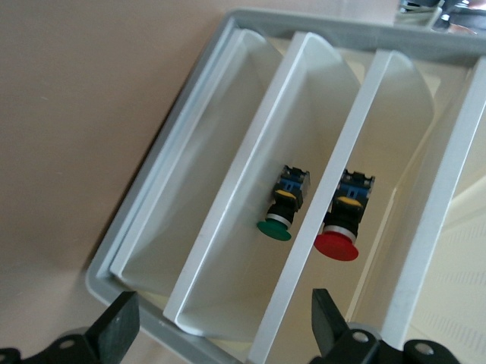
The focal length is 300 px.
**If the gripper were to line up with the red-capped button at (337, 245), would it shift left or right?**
right

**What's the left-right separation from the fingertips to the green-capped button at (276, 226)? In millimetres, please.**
right: 42 millimetres

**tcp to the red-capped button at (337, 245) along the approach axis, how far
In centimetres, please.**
roughly 7.8 centimetres

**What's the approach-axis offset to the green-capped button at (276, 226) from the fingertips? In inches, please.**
roughly 5.5 inches

